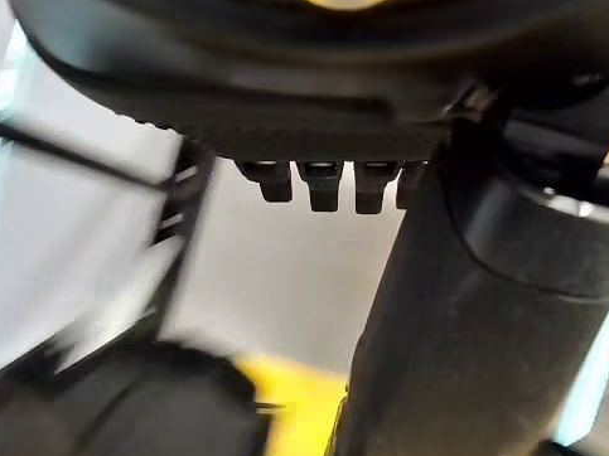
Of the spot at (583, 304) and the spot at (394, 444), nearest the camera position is the spot at (583, 304).
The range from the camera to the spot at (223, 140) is 3 inches.
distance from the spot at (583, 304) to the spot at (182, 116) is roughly 3 inches
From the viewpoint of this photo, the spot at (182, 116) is 3 inches away.
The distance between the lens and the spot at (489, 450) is 3 inches.
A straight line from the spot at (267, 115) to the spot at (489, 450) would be 3 inches long.
